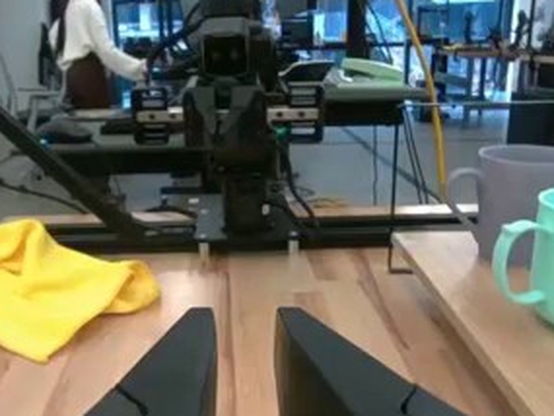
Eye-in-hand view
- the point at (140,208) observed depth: 110.4 centimeters.
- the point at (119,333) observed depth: 55.2 centimeters.
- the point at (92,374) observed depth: 48.3 centimeters.
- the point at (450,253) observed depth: 63.9 centimeters.
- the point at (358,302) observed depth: 63.1 centimeters.
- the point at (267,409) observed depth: 44.6 centimeters.
